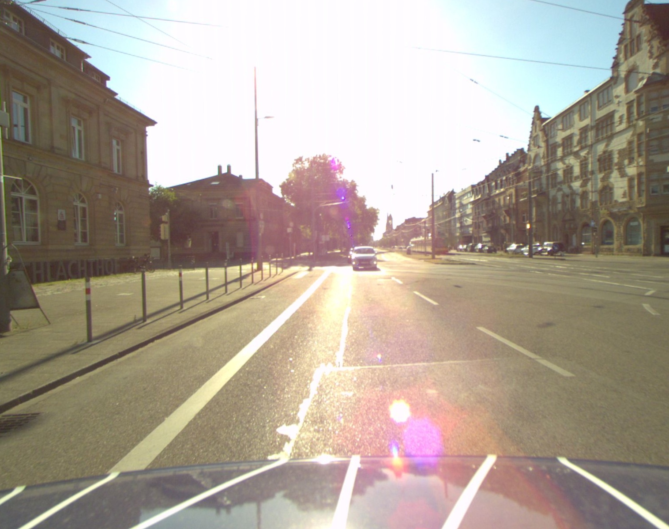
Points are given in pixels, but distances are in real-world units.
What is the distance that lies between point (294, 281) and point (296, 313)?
9.15m

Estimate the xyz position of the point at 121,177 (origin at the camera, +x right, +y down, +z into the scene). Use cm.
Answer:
(-1271, -524, 2472)

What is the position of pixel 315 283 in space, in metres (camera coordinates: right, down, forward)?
(-0.81, 0.86, 18.48)

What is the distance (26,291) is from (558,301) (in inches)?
493

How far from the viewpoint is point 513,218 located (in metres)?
60.8

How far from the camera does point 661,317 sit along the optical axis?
8.16m

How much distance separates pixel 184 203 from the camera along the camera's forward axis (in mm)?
51872

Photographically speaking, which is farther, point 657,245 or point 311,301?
point 657,245

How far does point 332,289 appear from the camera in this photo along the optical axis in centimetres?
1591

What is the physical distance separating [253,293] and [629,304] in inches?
459

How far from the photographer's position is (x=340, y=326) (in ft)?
28.2

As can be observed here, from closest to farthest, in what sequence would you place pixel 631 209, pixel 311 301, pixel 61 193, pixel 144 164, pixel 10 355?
1. pixel 10 355
2. pixel 311 301
3. pixel 61 193
4. pixel 144 164
5. pixel 631 209

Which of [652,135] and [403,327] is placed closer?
[403,327]

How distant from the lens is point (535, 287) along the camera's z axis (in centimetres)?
1465

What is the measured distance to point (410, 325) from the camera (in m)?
8.50

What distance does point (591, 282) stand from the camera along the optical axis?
617 inches

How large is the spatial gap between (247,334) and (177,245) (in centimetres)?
5215

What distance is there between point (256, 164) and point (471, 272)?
15.3m

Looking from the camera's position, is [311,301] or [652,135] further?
[652,135]

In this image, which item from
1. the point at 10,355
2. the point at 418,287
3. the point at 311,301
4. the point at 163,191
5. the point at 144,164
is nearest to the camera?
the point at 10,355

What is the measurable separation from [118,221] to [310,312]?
18.3m

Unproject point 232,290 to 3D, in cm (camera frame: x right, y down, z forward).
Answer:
(-387, 99, 1570)

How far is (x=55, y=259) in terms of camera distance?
19.4 meters
